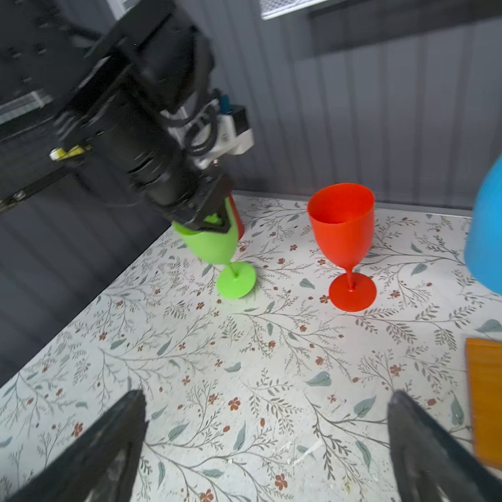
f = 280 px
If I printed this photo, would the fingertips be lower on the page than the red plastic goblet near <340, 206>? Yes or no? Yes.
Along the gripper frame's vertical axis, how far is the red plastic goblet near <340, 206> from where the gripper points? Down by 4.5cm.
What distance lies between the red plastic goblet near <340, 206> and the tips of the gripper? 33.3cm.
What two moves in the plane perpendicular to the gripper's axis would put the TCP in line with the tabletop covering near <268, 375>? Right by 0.7cm / down by 24.9cm.
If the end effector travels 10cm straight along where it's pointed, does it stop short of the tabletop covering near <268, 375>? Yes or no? Yes.
